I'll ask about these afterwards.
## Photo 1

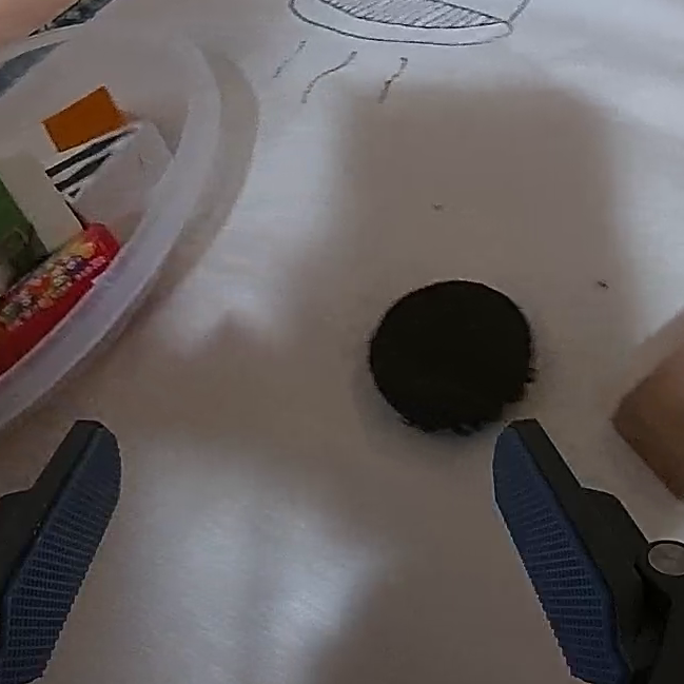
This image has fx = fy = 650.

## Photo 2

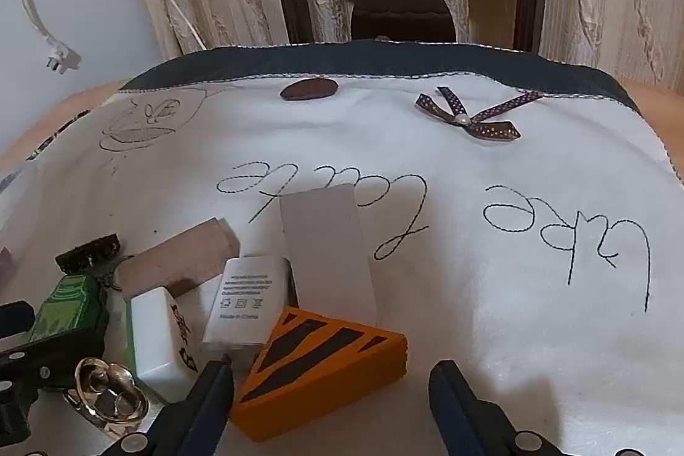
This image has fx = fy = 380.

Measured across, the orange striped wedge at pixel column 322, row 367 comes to 48mm.
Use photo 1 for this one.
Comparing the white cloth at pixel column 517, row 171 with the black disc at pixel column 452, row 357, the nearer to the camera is the black disc.
